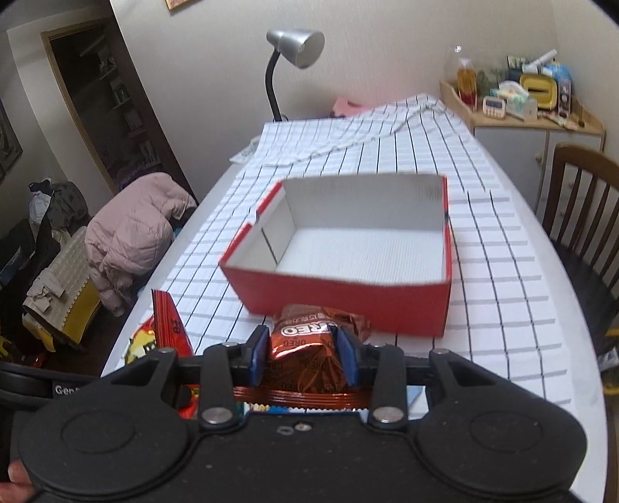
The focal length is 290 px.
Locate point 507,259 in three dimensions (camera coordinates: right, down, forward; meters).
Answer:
(0.304, 0.009, 0.371)

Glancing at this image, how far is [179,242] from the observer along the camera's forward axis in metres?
0.65

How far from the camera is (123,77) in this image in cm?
203.8

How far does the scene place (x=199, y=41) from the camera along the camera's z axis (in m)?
0.91

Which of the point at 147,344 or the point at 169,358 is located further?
the point at 147,344

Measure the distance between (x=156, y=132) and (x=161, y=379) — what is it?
10.162 feet

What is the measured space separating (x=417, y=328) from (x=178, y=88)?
131.8cm

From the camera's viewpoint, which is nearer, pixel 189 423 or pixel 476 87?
pixel 189 423

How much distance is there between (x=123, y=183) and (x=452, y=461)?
3.73 m

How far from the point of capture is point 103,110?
2.50 metres

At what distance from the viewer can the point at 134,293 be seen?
1116 millimetres

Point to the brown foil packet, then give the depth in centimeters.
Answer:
[310,341], 13.2 centimeters

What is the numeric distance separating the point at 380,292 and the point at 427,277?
5.88 inches

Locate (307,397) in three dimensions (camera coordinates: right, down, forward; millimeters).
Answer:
(-1, 63, 115)

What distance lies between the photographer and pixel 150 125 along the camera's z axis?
7.926 ft

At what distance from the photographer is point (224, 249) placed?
22.69 inches

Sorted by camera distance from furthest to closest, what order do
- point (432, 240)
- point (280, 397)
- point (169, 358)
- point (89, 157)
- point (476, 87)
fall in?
point (89, 157), point (476, 87), point (432, 240), point (280, 397), point (169, 358)

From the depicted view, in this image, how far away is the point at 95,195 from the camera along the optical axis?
5.730 ft
